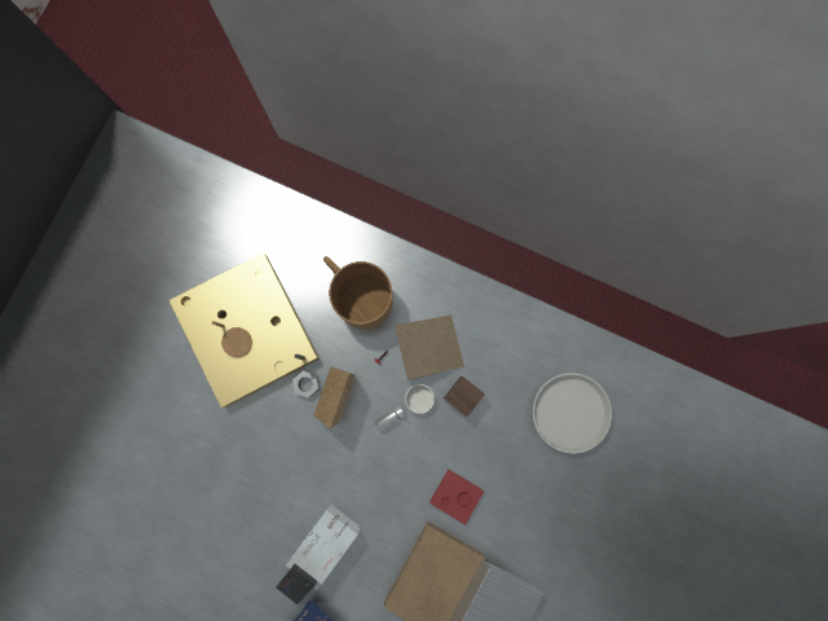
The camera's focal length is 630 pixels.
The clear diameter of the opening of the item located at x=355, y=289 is 91 mm.
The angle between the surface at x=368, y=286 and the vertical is 90°.
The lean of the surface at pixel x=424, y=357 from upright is 61°.
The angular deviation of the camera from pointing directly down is 7°.
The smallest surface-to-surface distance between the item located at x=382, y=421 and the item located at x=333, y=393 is 56 mm.
